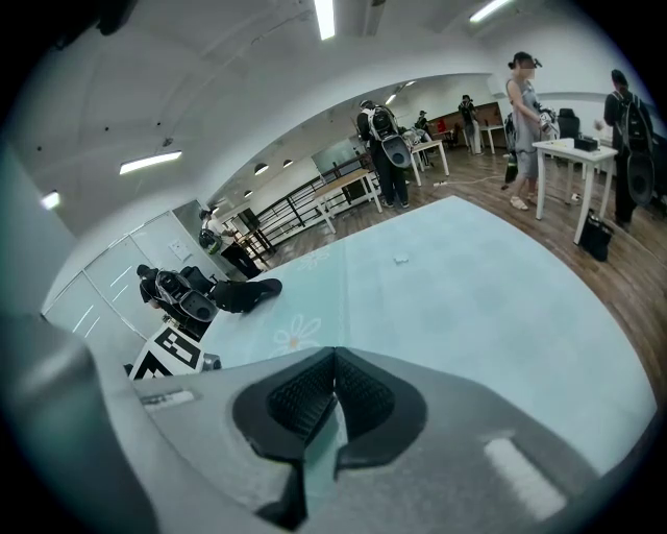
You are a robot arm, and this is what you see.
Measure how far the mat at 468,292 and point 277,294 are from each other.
547mm
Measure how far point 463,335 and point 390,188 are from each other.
2641mm
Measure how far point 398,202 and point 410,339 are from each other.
2788mm
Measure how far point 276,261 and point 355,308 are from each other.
3167mm
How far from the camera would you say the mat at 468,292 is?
231mm
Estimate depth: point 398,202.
2515mm
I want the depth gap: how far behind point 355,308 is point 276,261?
2875mm
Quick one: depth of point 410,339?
230mm
